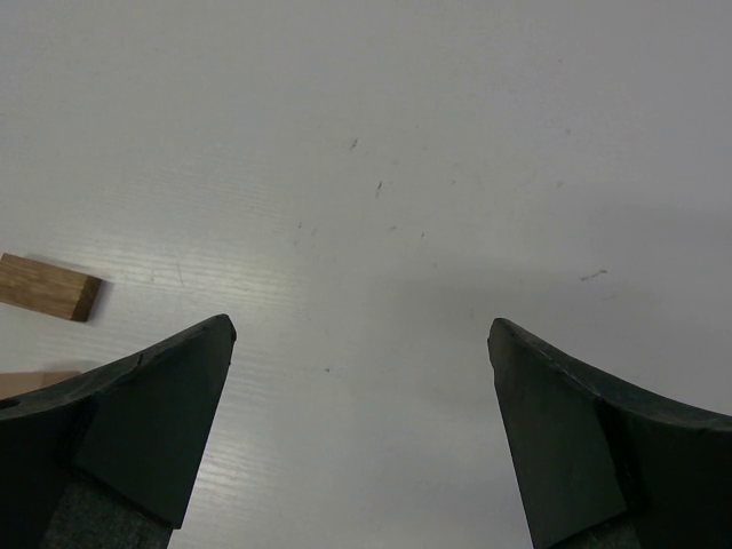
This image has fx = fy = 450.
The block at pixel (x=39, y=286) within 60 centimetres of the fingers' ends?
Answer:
Yes
